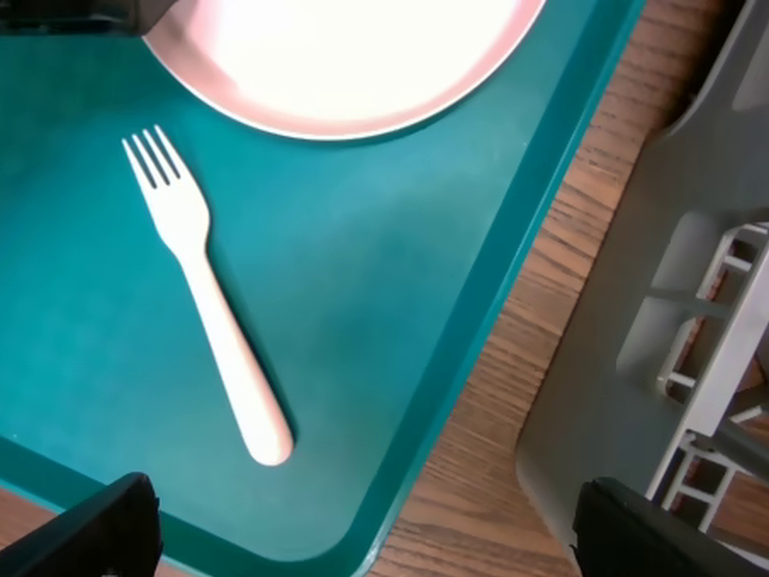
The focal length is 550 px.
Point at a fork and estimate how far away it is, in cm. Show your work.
Pixel: (206, 291)
Endpoints: (146, 130), (283, 463)
Span in pixels = √((283 − 146)² + (463 − 130)²) = 360 px
True span ≈ 16.4 cm
Distance = focal length × true span / span in pixels = 550 × 16.4 / 360 = 25.1 cm
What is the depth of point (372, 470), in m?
0.261
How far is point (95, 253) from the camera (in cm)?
25.8
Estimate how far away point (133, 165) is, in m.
0.245
